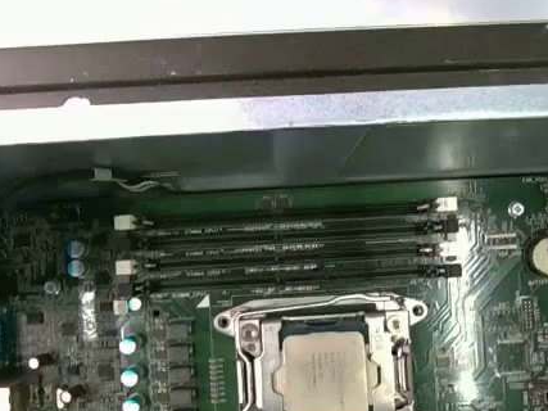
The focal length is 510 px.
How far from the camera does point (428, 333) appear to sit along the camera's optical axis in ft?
0.833

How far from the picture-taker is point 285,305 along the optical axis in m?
0.252

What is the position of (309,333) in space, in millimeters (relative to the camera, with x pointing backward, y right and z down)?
(-247, 18, 63)

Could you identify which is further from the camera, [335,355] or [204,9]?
[204,9]

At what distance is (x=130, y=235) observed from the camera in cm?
25.7

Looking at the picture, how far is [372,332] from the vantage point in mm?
248

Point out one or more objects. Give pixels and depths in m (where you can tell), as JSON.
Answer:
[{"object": "socket", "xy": [247, 374]}, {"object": "cpu", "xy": [322, 371], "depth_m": 0.243}]

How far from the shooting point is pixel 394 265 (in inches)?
10.08

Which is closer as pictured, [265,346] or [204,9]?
[265,346]

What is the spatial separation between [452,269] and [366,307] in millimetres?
49

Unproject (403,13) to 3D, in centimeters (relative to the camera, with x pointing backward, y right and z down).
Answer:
(-29.8, 7.4, -10.9)

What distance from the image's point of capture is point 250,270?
0.256m

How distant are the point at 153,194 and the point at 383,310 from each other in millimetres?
129

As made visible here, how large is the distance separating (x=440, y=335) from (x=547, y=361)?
2.25 inches

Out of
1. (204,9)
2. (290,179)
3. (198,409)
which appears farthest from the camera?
(204,9)

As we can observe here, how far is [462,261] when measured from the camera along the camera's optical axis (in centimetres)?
25.8

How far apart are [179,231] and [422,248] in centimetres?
12.4

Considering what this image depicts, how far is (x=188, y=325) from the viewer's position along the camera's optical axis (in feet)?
0.831
